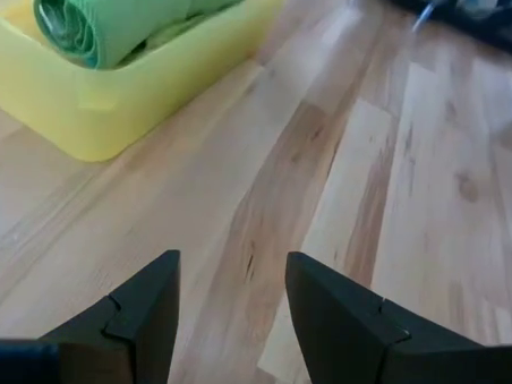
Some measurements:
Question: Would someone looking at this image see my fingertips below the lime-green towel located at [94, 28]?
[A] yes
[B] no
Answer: A

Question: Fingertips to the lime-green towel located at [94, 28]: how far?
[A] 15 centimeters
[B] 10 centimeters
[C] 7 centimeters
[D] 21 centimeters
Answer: A

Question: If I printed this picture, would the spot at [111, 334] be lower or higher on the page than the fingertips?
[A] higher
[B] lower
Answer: B

